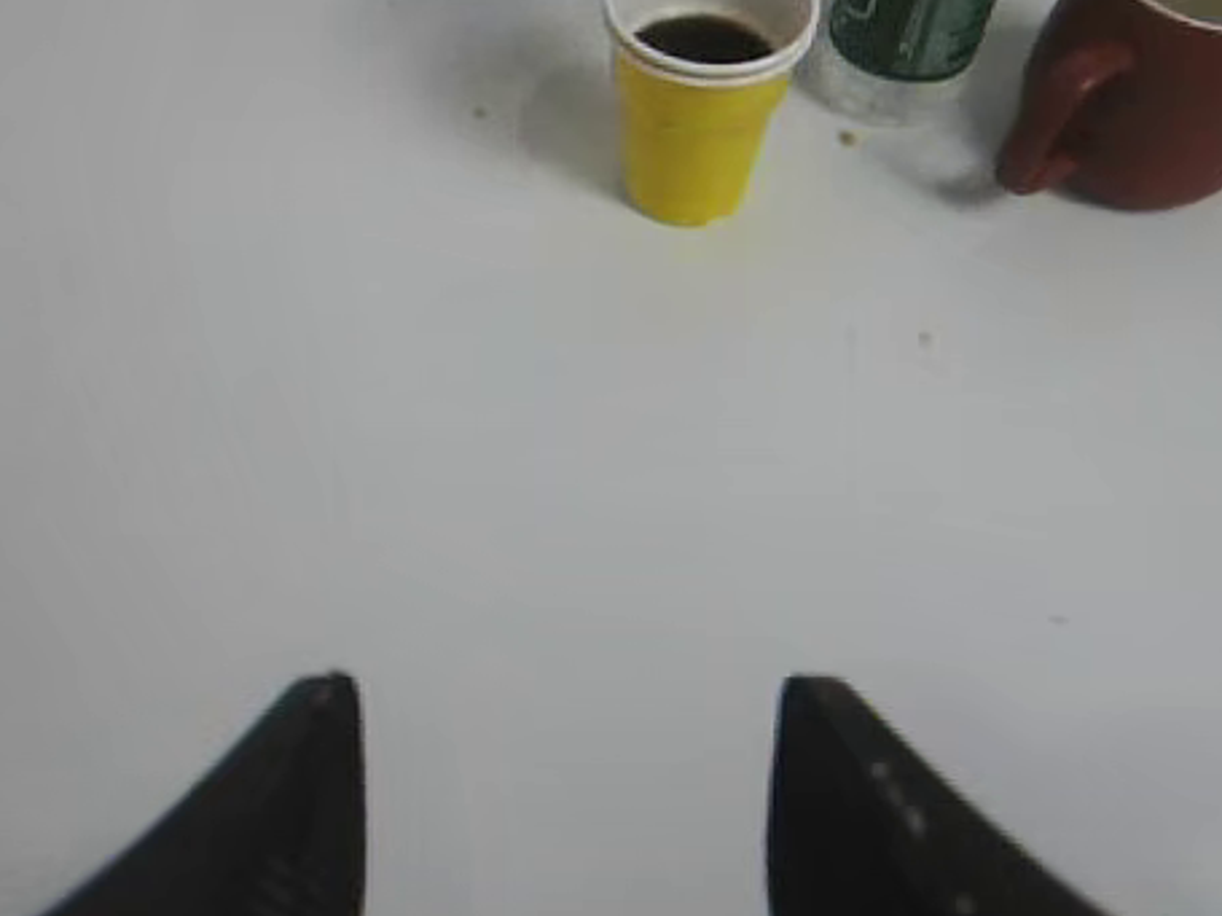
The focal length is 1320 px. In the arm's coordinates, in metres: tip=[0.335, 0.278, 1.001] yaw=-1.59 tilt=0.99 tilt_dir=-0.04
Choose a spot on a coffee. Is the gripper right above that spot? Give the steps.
Coffee: at (705, 38)
Going straight down, the gripper lands: below the picture
Offset right in the picture ~ 0.060 m
Offset up in the picture ~ 0.342 m
Picture right, in the arm's axes = (cos(yaw), sin(yaw)) = (cos(-1.59), sin(-1.59)) = (-0.019, -1.000)
Picture up, in the arm's axes = (-sin(yaw), cos(yaw)) = (1.000, -0.019)
Move = offset right * picture right + offset up * picture up = 0.060 * (-0.019, -1.000) + 0.342 * (1.000, -0.019) = (0.341, -0.066) m
Target = tip + move = (0.335, 0.278) + (0.341, -0.066) = (0.676, 0.212) m
Distance to move = sqrt(0.341**2 + (-0.066)**2) = 0.347 m
Lined up (within 0.02 m)? 0.347 >= 0.02, so no
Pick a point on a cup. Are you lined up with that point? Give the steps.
Cup: at (1175, 47)
Going straight down, the gripper lands: below the picture
Offset right in the picture ~ 0.211 m
Offset up in the picture ~ 0.315 m
Picture right, in the arm's axes = (cos(yaw), sin(yaw)) = (cos(-1.59), sin(-1.59)) = (-0.019, -1.000)
Picture up, in the arm's axes = (-sin(yaw), cos(yaw)) = (1.000, -0.019)
Move = offset right * picture right + offset up * picture up = 0.211 * (-0.019, -1.000) + 0.315 * (1.000, -0.019) = (0.311, -0.217) m
Target = tip + move = (0.335, 0.278) + (0.311, -0.217) = (0.646, 0.061) m
Distance to move = sqrt(0.311**2 + (-0.217)**2) = 0.379 m
Lined up (within 0.02 m)? 0.379 >= 0.02, so no
